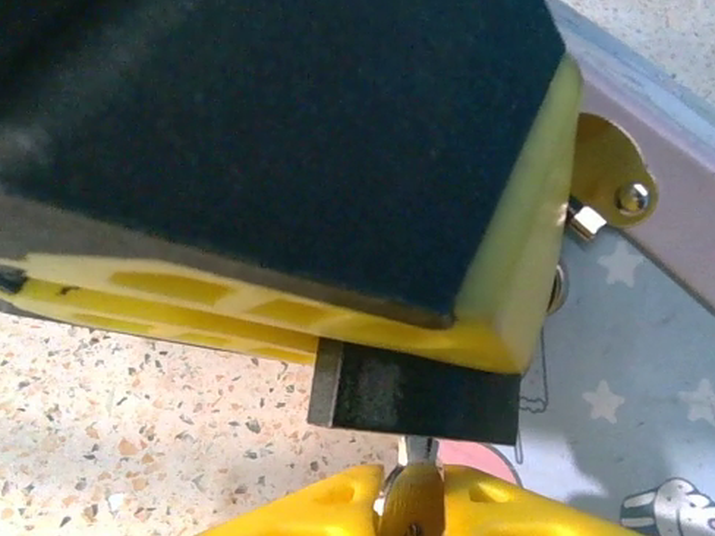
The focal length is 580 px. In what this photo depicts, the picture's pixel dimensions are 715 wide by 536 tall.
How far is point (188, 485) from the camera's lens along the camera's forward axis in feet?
0.50

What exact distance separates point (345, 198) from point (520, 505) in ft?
0.17

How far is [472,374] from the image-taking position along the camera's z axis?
77 millimetres

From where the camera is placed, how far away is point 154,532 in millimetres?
144

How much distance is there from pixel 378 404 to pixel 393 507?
0.062ft

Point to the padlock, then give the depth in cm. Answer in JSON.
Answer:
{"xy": [416, 396], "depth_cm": 7.4}

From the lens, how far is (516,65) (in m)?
0.06

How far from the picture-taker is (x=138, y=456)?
155mm

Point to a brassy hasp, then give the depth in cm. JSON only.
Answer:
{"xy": [607, 179], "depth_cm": 8.8}

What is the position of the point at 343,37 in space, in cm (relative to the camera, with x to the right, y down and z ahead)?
(-0.1, -1.7, 4.4)

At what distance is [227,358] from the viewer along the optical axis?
0.17 meters

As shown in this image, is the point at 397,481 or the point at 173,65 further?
the point at 397,481

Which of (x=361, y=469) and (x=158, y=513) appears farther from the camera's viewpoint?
(x=158, y=513)

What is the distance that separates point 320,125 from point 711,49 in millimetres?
405

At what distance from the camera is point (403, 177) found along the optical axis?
0.05 metres

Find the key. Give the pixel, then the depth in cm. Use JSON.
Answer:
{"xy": [409, 516], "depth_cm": 8.1}

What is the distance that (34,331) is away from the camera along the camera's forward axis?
0.562 ft

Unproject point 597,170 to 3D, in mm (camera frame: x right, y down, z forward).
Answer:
(38, -15, 88)

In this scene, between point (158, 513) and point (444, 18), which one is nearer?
point (444, 18)

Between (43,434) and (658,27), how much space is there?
394mm
